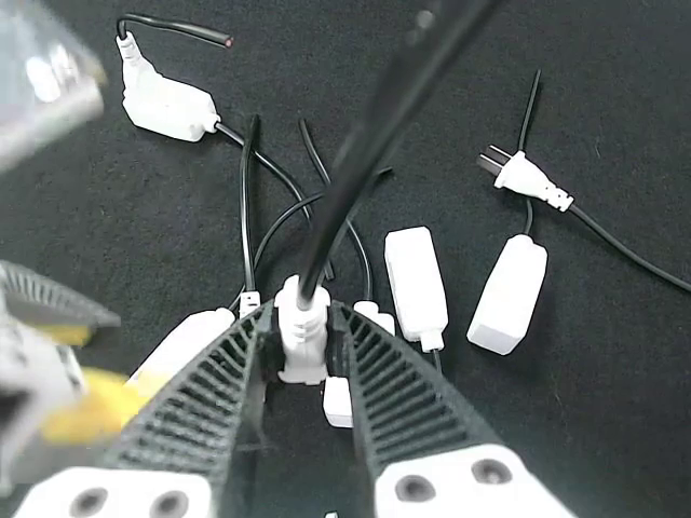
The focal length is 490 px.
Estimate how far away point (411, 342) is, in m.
0.231
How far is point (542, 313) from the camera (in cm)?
23.6
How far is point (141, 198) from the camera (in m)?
0.285
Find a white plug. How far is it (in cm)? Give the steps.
Position in the image: (166, 107)
Edges: (135, 123), (170, 79)
Size in the image = √((170 − 135)² + (123 − 79)²) = 56 px
Actual size ≈ 3.6 cm
Depth = focal length × actual size / size in the image = 490 × 3.6 / 56 = 31.5 cm
